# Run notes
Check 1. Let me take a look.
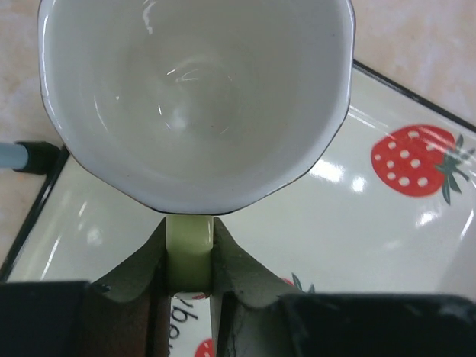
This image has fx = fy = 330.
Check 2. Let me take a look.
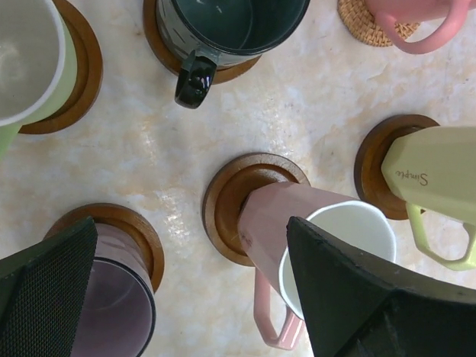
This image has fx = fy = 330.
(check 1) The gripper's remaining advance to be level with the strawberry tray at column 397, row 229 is 31 millimetres.
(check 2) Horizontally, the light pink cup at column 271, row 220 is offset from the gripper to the right.
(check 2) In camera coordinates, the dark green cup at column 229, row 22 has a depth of 273 millimetres.
